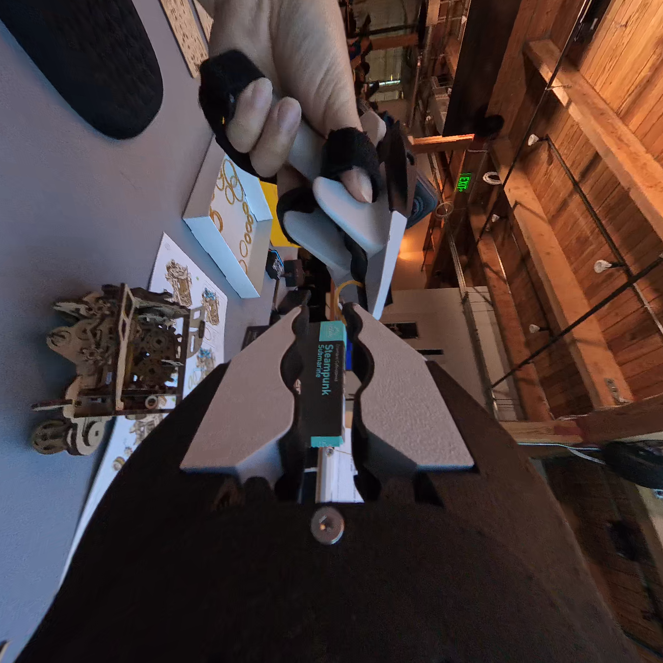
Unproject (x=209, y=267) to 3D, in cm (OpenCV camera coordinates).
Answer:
(-16.5, -8.7, 37.6)

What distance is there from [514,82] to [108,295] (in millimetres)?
5944

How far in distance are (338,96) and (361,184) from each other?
49mm

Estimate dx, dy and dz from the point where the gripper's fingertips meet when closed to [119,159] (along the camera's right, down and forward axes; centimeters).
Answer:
(-18.1, -13.6, 8.7)

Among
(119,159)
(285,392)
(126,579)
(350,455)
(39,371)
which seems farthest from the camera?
(350,455)

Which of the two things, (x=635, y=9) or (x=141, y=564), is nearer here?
(x=141, y=564)

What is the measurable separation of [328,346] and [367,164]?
1.010 feet

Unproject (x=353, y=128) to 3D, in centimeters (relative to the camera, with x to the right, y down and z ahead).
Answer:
(1.2, -10.8, 14.9)

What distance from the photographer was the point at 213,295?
0.379 meters

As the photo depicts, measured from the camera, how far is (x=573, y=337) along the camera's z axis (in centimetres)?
298.6

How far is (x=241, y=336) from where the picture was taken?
466mm

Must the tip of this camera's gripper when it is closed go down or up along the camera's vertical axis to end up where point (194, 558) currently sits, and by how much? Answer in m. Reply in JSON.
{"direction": "down", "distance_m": 0.051}

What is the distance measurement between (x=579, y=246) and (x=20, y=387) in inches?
175.32

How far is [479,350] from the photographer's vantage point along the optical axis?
4.801m

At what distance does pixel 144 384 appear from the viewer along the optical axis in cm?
17.8

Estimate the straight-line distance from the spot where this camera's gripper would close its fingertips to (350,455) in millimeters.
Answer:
397

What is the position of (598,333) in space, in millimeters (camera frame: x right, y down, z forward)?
(2834, 17, 2956)

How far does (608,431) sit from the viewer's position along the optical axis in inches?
88.78

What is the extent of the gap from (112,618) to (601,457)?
343.3 cm

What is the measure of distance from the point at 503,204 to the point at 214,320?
18.868ft

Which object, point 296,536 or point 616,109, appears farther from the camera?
point 616,109

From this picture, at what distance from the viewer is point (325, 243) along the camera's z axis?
0.562ft

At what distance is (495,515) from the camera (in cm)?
5.5

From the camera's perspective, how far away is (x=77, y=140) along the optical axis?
204 millimetres

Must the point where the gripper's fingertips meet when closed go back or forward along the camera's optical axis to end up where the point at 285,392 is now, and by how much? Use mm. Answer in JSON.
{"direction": "back", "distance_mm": 70}

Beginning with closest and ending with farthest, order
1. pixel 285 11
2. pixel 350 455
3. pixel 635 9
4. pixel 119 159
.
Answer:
pixel 285 11
pixel 119 159
pixel 350 455
pixel 635 9

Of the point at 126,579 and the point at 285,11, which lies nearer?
the point at 126,579
